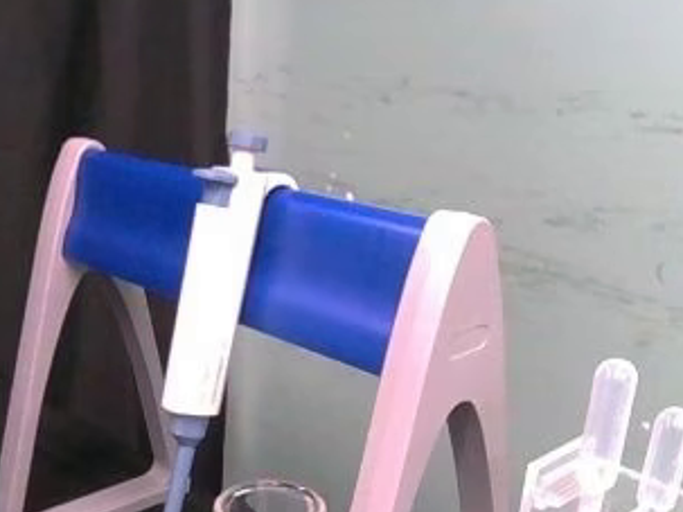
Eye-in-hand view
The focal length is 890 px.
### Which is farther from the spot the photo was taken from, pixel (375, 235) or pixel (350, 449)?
My answer is pixel (350, 449).

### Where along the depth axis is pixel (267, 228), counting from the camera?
Roughly 17.2 inches.

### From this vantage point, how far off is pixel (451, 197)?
The depth is 33.4 inches.

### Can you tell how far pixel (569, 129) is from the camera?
Looks like 30.3 inches.

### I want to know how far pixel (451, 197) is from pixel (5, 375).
~18.5 inches

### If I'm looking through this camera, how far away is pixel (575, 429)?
32.0 inches or so.

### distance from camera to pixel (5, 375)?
Maybe 33.8 inches.

